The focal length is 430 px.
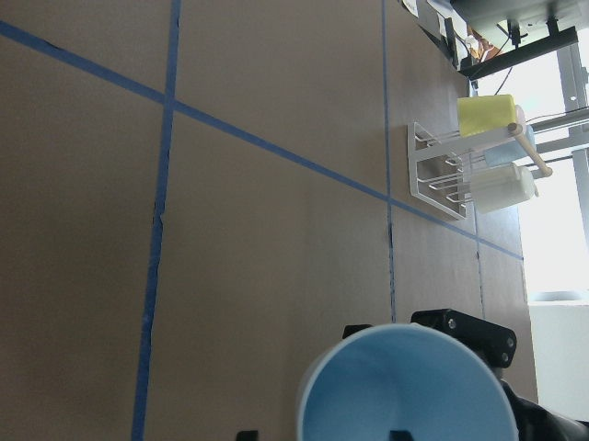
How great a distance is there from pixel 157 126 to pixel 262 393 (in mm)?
264

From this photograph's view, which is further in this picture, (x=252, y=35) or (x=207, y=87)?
(x=252, y=35)

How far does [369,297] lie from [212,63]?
1.160 ft

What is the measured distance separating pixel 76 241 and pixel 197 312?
11.6cm

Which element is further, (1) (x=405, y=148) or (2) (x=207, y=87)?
(1) (x=405, y=148)

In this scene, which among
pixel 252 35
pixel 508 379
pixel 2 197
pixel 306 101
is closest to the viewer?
pixel 2 197

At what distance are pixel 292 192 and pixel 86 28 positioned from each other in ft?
0.823

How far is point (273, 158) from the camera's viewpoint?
46.9 cm

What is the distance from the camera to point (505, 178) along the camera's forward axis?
68.9cm

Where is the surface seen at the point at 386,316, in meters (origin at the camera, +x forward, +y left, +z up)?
(0.607, -0.129, -0.133)

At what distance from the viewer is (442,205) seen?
792mm

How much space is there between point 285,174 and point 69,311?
0.266 metres

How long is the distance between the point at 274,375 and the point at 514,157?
2.040ft

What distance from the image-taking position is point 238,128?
0.434 m

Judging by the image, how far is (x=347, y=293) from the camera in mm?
541

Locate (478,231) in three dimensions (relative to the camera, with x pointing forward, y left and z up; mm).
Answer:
(973, -416, -18)

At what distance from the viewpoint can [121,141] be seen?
335mm

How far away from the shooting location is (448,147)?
27.36 inches

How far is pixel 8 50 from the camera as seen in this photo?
28.1 centimetres

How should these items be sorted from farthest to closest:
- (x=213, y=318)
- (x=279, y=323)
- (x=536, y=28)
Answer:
(x=536, y=28)
(x=279, y=323)
(x=213, y=318)

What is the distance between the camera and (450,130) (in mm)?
926

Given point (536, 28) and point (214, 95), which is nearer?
point (214, 95)

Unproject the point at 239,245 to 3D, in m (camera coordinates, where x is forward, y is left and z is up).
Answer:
(0.413, 0.053, -0.022)
